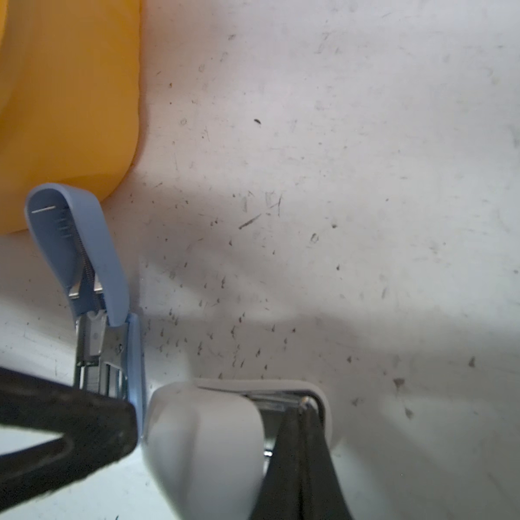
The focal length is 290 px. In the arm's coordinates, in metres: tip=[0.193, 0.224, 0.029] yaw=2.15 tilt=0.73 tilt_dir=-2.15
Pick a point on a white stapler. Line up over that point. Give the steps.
White stapler: at (201, 432)
Going straight down, the gripper lands at: (297, 422)
Error right in the picture: about -0.013 m
Error up in the picture: about 0.006 m (as if seen from straight overhead; perspective puts the point's pixel below the landing spot)
Picture right, in the arm's axes = (cos(yaw), sin(yaw)) = (cos(2.15), sin(2.15)) = (-0.547, 0.837)
Picture up, in the arm's axes = (-sin(yaw), cos(yaw)) = (-0.837, -0.547)
Move = error right * picture right + error up * picture up = -0.013 * (-0.547, 0.837) + 0.006 * (-0.837, -0.547) = (0.002, -0.014) m
Target = tip + move = (0.193, 0.224) + (0.002, -0.014) = (0.195, 0.210) m
Length of the move = sqrt(0.002^2 + (-0.014)^2) = 0.014 m
Lined up to begin with (within 0.02 m)? 0.014 < 0.02, so yes
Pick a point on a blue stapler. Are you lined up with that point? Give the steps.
Blue stapler: at (66, 234)
Going straight down, the gripper lands at: (297, 422)
Error right in the picture: about -0.103 m
Error up in the picture: about 0.064 m
Picture right, in the arm's axes = (cos(yaw), sin(yaw)) = (cos(2.15), sin(2.15)) = (-0.547, 0.837)
Picture up, in the arm's axes = (-sin(yaw), cos(yaw)) = (-0.837, -0.547)
Move = error right * picture right + error up * picture up = -0.103 * (-0.547, 0.837) + 0.064 * (-0.837, -0.547) = (0.003, -0.121) m
Target = tip + move = (0.193, 0.224) + (0.003, -0.121) = (0.196, 0.103) m
Length of the move = sqrt(0.003^2 + (-0.121)^2) = 0.121 m
Lined up (within 0.02 m)? 0.121 >= 0.02, so no
